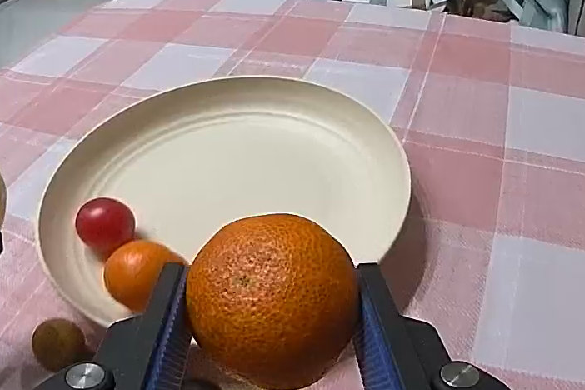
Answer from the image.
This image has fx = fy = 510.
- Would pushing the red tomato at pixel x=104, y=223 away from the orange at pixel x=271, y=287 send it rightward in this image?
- No.
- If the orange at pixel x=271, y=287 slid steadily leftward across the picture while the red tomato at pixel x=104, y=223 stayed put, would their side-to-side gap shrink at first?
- Yes.
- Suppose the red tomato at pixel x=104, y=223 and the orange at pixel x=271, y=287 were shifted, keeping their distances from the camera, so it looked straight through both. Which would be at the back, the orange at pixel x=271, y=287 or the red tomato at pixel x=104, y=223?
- The red tomato.
